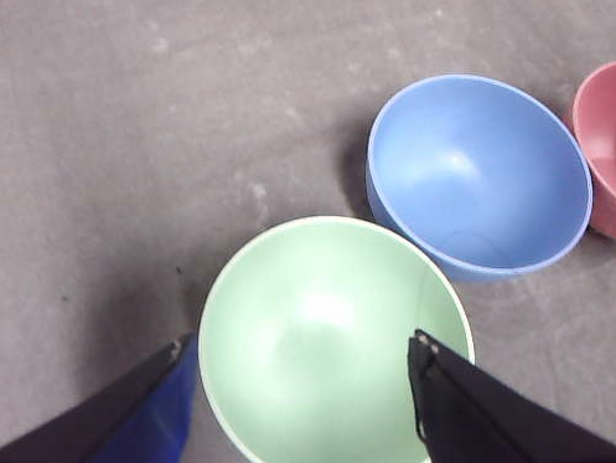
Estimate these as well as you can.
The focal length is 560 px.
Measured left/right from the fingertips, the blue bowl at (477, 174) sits 13 cm to the right.
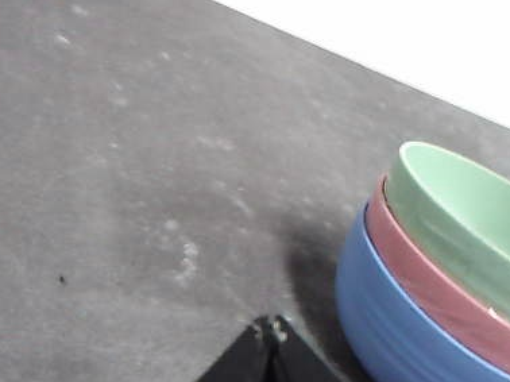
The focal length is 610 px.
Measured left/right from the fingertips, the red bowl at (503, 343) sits 10 cm to the right.
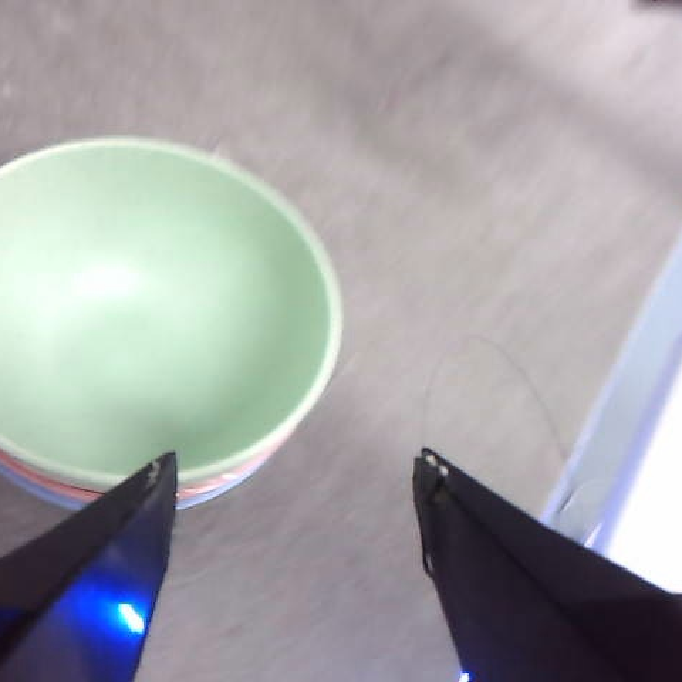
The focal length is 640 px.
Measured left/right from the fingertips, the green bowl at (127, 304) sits 9 cm to the left.
